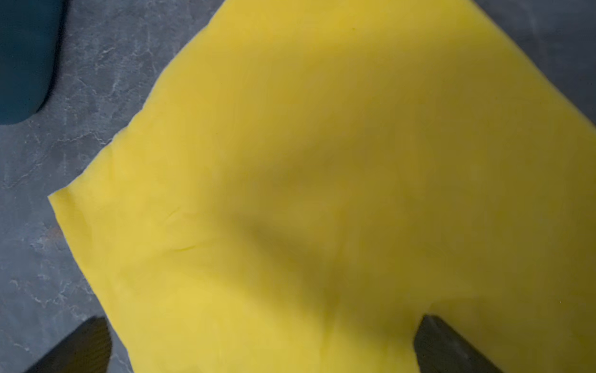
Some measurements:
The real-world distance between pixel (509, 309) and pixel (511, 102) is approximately 5.1 centimeters.
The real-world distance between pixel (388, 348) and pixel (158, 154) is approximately 11.5 centimeters.
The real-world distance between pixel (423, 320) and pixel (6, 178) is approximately 27.2 centimeters.
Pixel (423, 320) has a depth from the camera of 9.8 centimeters.
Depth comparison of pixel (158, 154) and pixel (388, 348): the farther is pixel (158, 154).
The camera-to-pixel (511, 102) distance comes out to 9.1 centimeters.
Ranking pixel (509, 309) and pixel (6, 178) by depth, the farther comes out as pixel (6, 178).
